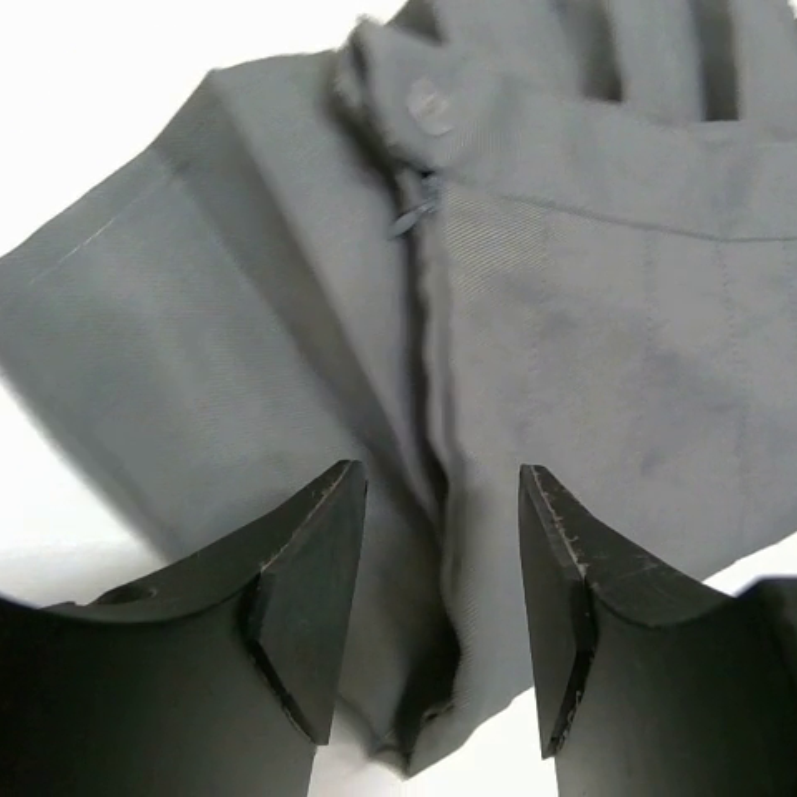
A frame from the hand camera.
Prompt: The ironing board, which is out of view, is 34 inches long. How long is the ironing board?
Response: 34 inches

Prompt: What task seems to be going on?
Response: Handling a garment, perhaps to fold it

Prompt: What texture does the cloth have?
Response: It has a fine diagonal ribbed weave, like twill.

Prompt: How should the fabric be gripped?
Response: Pinch a fold of it gently between the jaws, keeping clear of the zipper pull.

Prompt: how far the small round grey button seen at column 430, row 103 from gripper fingers
Response: Estimated at 0.096 m.

